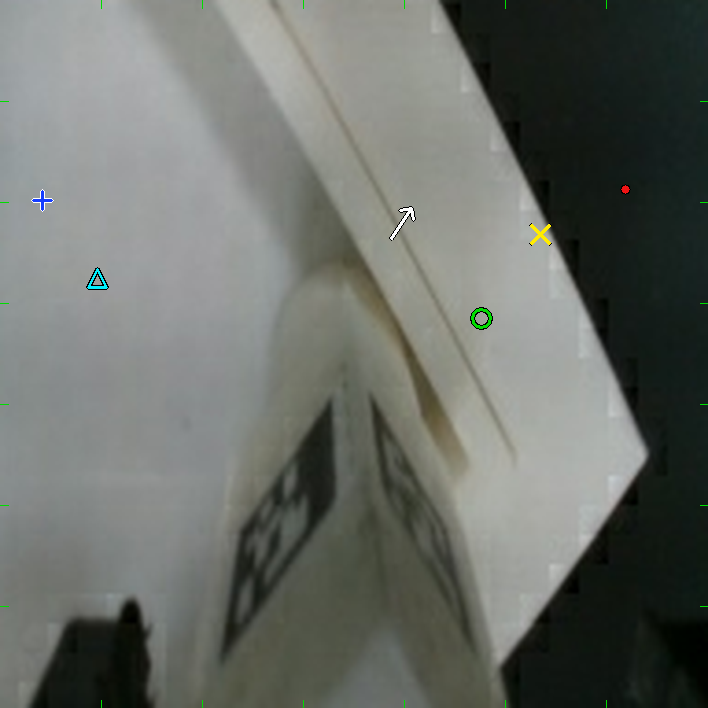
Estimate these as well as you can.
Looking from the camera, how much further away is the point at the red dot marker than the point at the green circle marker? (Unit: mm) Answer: 26 mm
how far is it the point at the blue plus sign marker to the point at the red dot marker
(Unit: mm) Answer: 137 mm
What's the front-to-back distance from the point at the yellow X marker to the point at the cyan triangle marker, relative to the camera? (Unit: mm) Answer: 22 mm
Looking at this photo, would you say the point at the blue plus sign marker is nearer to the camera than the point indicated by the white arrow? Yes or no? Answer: no
